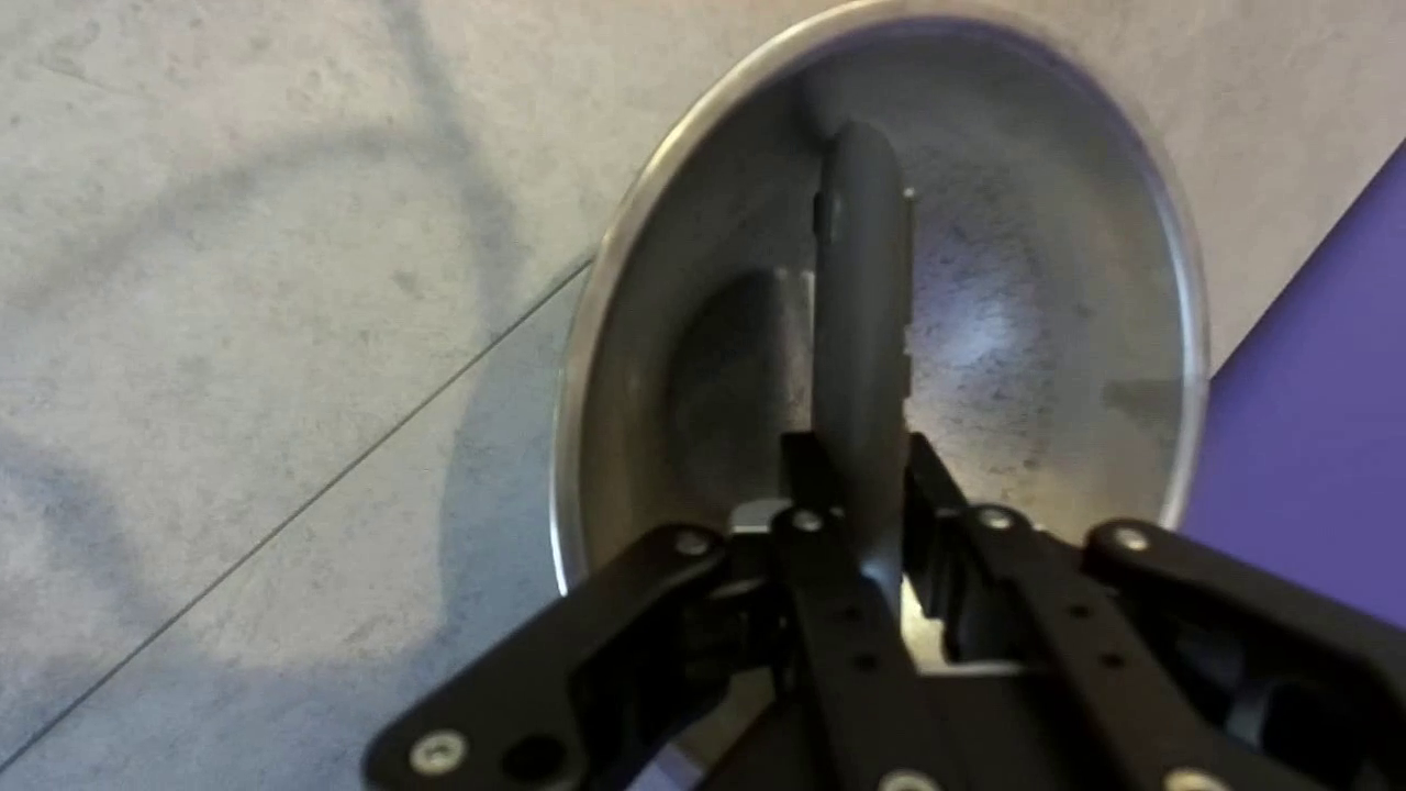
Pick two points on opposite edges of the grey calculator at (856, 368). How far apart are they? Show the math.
Actual size ≈ 1.9 cm
Edges: (813, 368), (909, 370)
Size in the image = √((909 − 813)² + (370 − 368)²) = 96 px
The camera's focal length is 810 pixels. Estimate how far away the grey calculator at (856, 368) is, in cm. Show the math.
Distance = focal length × actual size ÷ size in the image = 810 × 1.9 ÷ 96 = 16.0 cm
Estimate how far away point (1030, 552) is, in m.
0.12
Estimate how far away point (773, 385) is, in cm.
24.0
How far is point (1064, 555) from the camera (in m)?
0.13
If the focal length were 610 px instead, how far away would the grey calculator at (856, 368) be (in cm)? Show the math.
Distance = focal length × actual size ÷ size in the image = 610 × 1.9 ÷ 96 = 12.1 cm
